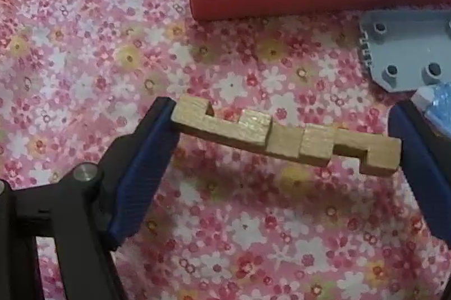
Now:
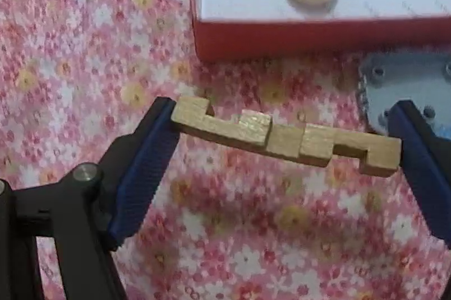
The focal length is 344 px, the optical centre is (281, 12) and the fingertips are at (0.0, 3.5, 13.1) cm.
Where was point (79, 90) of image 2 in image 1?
[71, 55]
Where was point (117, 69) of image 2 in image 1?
[110, 32]
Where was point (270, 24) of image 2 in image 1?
out of view
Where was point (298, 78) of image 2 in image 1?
[297, 36]
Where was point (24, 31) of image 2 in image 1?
[18, 1]
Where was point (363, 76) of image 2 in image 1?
[364, 32]
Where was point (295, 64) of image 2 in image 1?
[294, 21]
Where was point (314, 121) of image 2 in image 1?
[314, 81]
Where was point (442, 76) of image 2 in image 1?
[445, 33]
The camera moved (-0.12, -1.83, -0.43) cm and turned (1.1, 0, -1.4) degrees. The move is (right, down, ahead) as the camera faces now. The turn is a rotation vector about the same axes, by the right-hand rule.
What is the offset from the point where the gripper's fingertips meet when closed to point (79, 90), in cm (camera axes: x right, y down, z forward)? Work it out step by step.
Same point in image 1: (71, 55)
Lens distortion: too large to triangulate
Depth by eye ≈ 14.6 cm
Right of the camera ≈ -10.0 cm
Down from the camera ≈ 3.9 cm
Offset = (right, down, depth) − fingertips = (-10.0, 3.9, 14.6) − (0.0, 3.5, 13.1) = (-10.0, 0.4, 1.5) cm
Would the fingertips close on that exact spot? no
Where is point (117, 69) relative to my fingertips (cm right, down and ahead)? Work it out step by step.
Same point in image 1: (110, 32)
Lens distortion: too large to triangulate
Depth by eye ≈ 15.7 cm
Right of the camera ≈ -8.2 cm
Down from the camera ≈ 2.9 cm
Offset = (right, down, depth) − fingertips = (-8.2, 2.9, 15.7) − (0.0, 3.5, 13.1) = (-8.2, -0.6, 2.6) cm
Would the fingertips close on that exact spot? no
